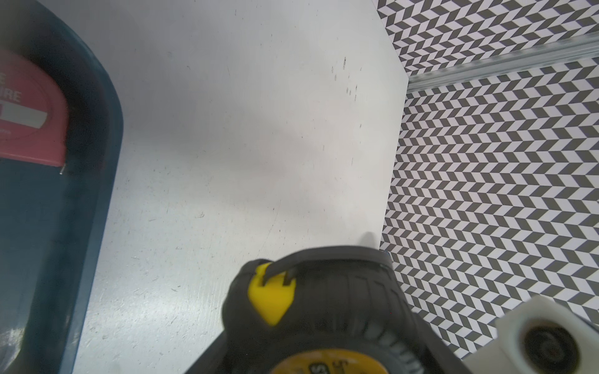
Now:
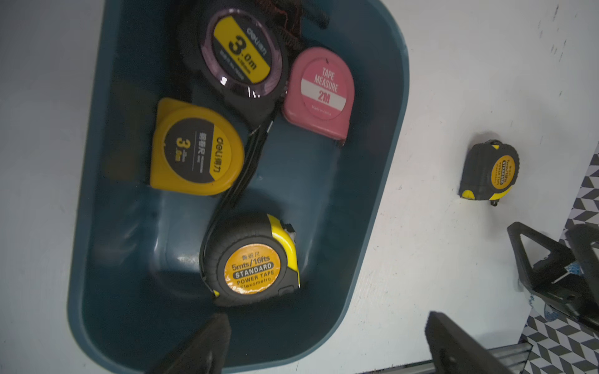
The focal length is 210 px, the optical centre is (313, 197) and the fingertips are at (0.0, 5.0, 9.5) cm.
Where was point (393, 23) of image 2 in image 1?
[62, 27]
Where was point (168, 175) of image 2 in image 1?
out of view
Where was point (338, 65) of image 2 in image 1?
[17, 66]
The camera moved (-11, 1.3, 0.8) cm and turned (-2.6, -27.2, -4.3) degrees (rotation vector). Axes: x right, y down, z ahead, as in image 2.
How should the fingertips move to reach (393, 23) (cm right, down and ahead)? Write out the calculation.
Match in image 1: (62, 27)
Lens distortion: small
With the camera's turn undone = (62, 27) rotated by (2.6, 27.2, 4.3) degrees = (229, 56)
Shift in x = 229 − 393 = -164 px
Pixels from centre = 229 − 313 = -84 px
Depth = (focal length × move right − pixels from centre × move ahead) ÷ shift = (210 × (-11) − (-84) × 0.8) ÷ (-164) = (-2310 − (-67.2)) ÷ (-164) = -2242.8 ÷ (-164) = 13.7 cm
Right of the camera ≈ 5.2 cm
Down from the camera ≈ -10.7 cm
From the fingertips = (right, down, depth) − fingertips = (5.2, -10.7, 13.7) − (0.0, 5.0, 9.5) = (5.2, -15.7, 4.2) cm
Between the fingers? no
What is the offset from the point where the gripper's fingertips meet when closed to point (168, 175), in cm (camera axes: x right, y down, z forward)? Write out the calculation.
Match in image 1: out of view, so can't triangulate
Estimated depth ≈ 13.9 cm
Right of the camera = (x − centre x) × depth ÷ focal length = (168 − 313) × 13.9 ÷ 210 = -9.6 cm
Down from the camera = (y − centre y) × depth ÷ focal length = (175 − 197) × 13.9 ÷ 210 = -1.5 cm
From the fingertips = (right, down, depth) − fingertips = (-9.6, -1.5, 13.9) − (0.0, 5.0, 9.5) = (-9.6, -6.5, 4.4) cm
Between the fingers? no
